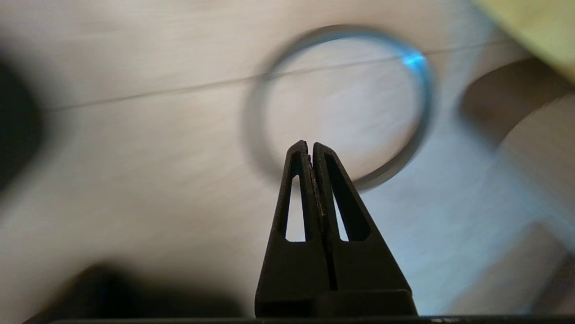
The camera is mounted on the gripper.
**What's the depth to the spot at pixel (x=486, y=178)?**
around 0.496 m

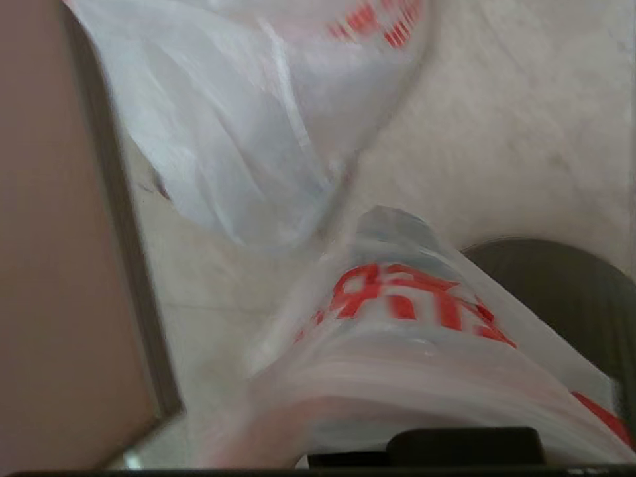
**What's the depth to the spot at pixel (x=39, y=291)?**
around 0.537 m

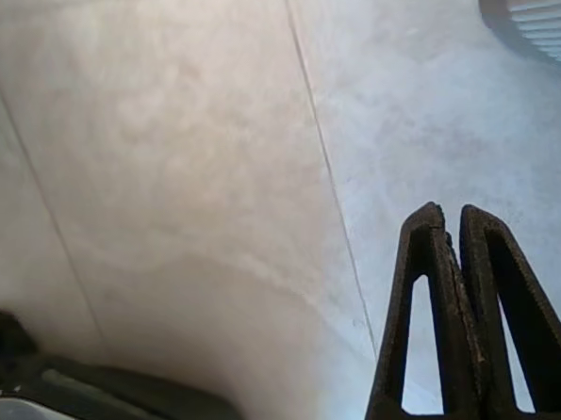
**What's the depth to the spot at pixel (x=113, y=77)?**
around 0.692 m

